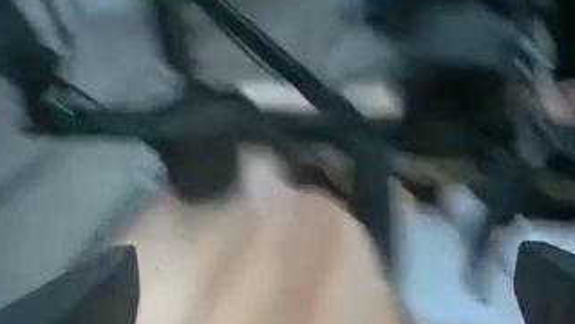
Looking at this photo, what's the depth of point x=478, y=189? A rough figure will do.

~337 mm

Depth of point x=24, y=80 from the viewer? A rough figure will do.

~799 mm

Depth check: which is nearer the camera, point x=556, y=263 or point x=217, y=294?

point x=556, y=263

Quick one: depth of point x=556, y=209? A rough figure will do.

~338 mm

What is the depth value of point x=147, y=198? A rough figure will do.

~666 mm

